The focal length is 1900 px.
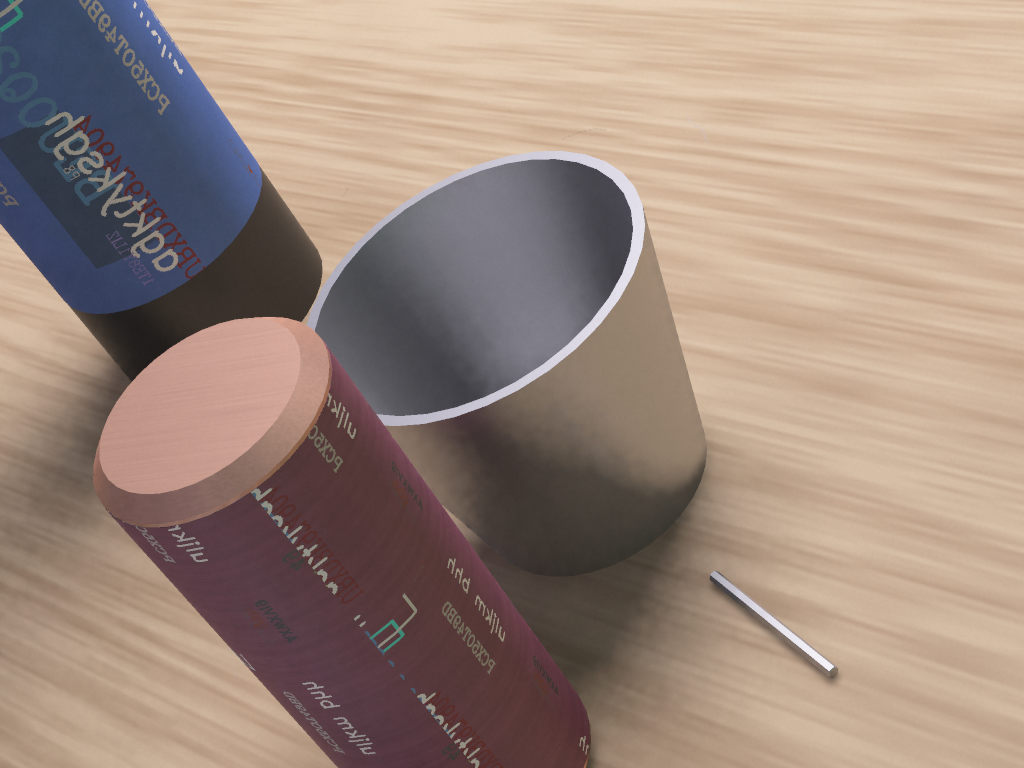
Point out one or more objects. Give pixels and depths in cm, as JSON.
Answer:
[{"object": "can", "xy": [328, 558], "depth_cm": 36.5}]

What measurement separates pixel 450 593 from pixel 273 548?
4.7 cm

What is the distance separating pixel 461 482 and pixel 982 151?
0.183 meters

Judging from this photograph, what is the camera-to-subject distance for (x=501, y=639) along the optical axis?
0.407m

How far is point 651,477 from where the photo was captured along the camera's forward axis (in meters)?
0.465

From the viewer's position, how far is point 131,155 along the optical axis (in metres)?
0.556

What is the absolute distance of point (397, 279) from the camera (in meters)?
0.494

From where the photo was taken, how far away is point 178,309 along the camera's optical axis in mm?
587

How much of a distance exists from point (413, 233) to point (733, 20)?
0.181 m

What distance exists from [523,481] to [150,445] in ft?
0.360

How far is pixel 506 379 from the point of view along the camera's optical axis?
51.6 cm

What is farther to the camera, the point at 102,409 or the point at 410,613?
the point at 102,409

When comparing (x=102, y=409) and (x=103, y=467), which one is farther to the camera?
(x=102, y=409)

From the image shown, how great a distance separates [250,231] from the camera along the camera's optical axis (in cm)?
59.2

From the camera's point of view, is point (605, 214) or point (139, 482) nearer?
point (139, 482)

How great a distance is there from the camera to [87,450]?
2.022ft

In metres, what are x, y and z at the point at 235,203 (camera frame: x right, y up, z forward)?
(-0.085, 0.056, 0.586)

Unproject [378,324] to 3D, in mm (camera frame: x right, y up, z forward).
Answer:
(-34, 15, 491)
